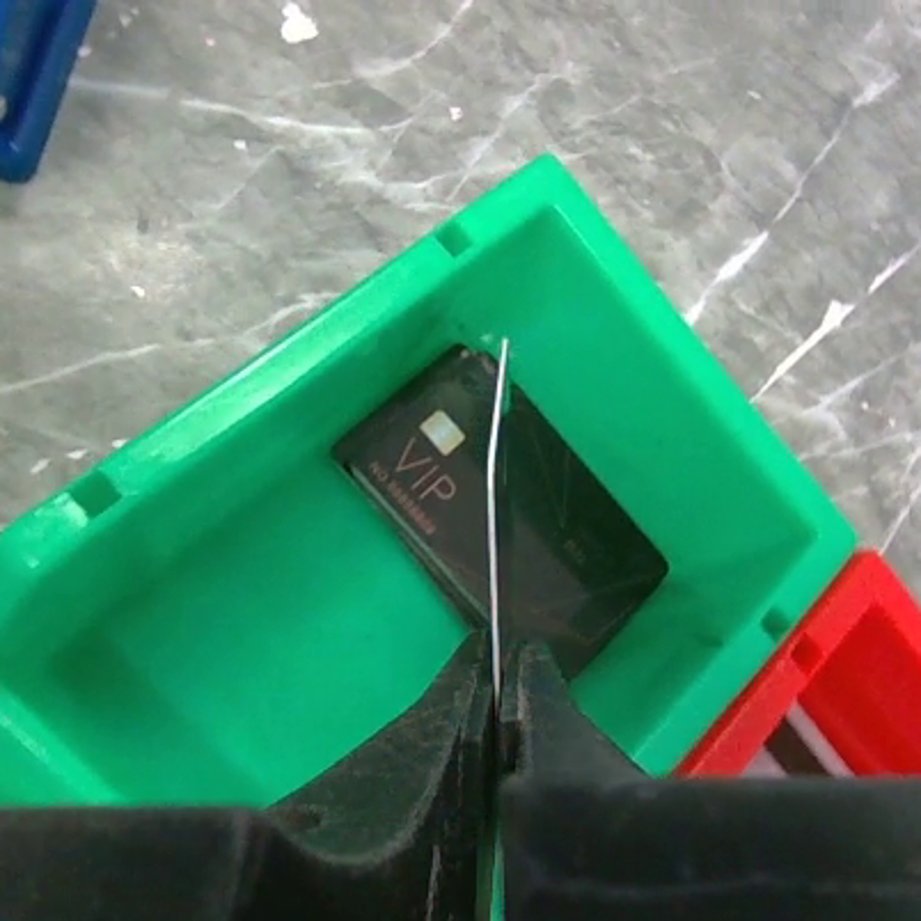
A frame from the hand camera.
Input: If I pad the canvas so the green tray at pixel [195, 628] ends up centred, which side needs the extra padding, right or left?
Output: left
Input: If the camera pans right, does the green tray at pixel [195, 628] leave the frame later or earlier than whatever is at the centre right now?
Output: earlier
